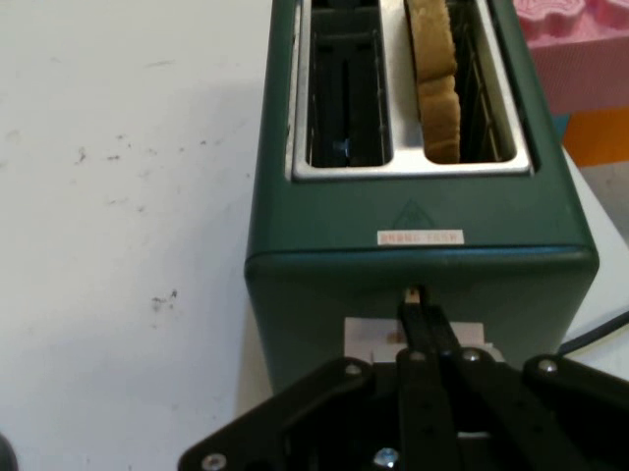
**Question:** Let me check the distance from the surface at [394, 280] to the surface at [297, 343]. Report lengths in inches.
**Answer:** Approx. 2.3 in

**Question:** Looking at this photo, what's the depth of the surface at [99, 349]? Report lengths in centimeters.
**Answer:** Approx. 37.0 cm

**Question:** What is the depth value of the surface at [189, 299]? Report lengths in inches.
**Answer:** Approx. 15.3 in

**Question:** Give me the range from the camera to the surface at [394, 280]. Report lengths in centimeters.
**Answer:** Approx. 21.3 cm

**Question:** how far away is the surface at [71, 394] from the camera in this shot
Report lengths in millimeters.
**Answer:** Approx. 353 mm

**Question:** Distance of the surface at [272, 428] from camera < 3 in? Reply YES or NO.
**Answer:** NO

